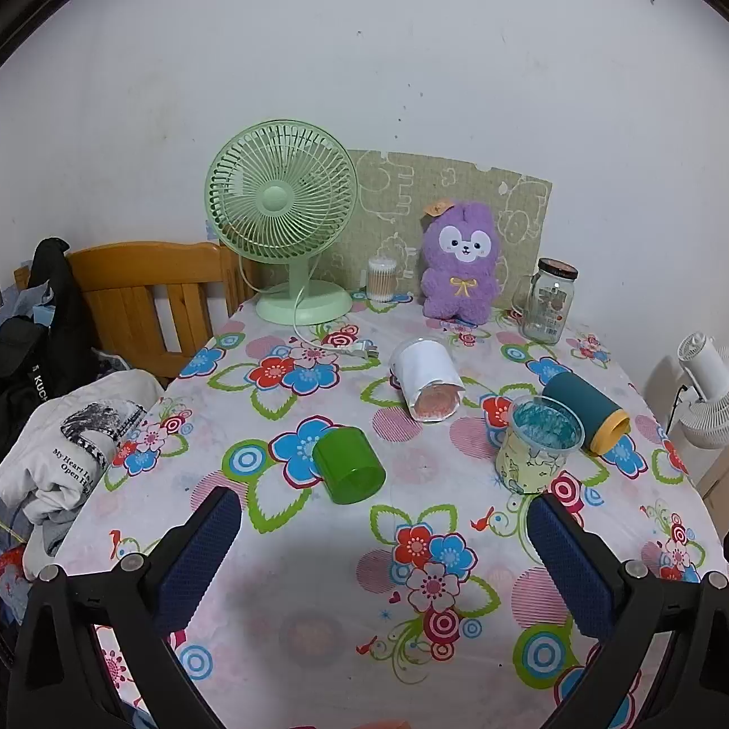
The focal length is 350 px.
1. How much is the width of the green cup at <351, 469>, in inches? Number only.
1.9
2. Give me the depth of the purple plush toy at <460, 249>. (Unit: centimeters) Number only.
54.6
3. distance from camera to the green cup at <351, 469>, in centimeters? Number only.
26.7
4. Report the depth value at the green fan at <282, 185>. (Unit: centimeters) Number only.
38.1
